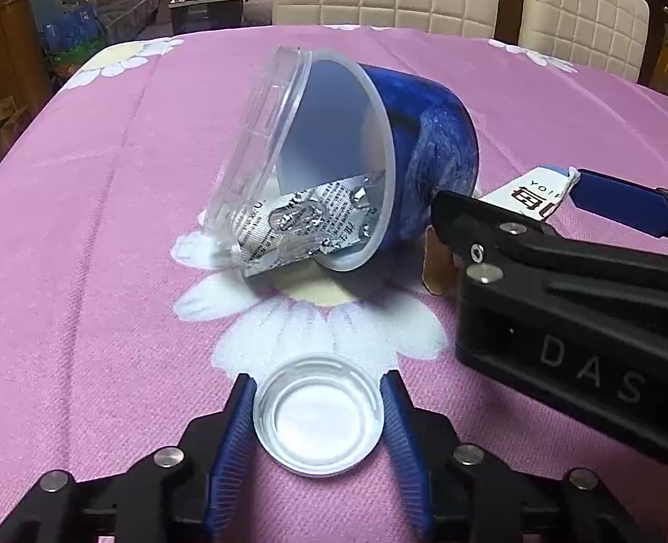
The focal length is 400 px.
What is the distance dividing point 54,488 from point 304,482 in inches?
2.93

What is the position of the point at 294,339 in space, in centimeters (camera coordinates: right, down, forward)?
(-1.5, 2.5, 14.4)

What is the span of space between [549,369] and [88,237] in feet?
0.655

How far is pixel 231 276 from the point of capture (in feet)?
0.530

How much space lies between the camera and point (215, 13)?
2.479m

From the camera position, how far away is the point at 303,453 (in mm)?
115

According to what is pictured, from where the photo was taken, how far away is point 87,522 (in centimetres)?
5.9

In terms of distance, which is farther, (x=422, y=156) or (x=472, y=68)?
(x=472, y=68)

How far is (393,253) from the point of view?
0.579 ft

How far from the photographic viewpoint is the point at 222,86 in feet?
0.958

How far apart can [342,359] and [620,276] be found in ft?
0.306

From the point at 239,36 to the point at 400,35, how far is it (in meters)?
0.197

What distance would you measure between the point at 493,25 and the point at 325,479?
2.458ft

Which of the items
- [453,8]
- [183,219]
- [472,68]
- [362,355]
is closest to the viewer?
[362,355]

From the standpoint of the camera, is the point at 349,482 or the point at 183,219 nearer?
the point at 349,482

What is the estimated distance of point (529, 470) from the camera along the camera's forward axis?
0.372ft

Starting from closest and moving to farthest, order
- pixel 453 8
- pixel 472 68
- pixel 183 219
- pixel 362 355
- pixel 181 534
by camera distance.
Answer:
pixel 181 534 < pixel 362 355 < pixel 183 219 < pixel 472 68 < pixel 453 8

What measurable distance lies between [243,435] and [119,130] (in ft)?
0.799

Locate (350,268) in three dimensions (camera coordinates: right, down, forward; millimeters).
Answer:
(6, -1, 147)

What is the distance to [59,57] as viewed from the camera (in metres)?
1.638

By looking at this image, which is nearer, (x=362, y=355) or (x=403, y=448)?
(x=403, y=448)

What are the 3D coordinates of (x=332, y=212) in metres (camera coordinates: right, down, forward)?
(0.000, -0.021, 0.141)

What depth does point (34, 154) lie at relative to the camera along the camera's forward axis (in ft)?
0.749
